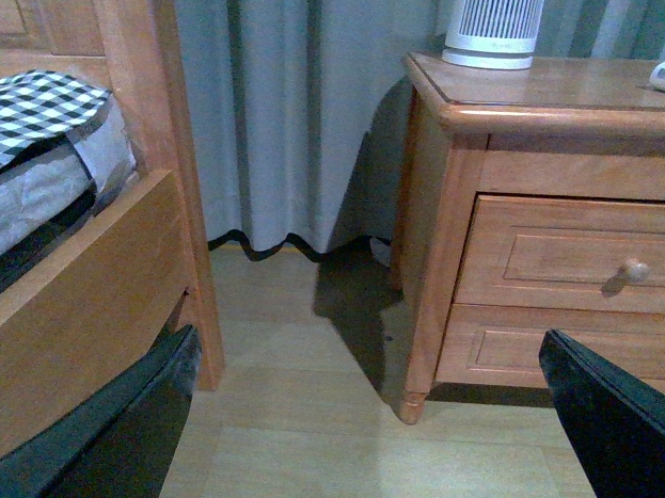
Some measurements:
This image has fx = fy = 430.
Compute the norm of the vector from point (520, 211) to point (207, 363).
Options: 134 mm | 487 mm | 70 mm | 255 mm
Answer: 487 mm
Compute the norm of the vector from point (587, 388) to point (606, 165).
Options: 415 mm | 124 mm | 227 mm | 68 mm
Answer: 415 mm
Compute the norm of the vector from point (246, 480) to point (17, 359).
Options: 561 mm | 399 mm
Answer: 399 mm
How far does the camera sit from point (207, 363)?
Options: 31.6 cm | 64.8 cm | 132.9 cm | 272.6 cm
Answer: 64.8 cm
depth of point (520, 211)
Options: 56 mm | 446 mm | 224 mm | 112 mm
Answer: 446 mm
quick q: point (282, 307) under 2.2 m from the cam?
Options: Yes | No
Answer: Yes
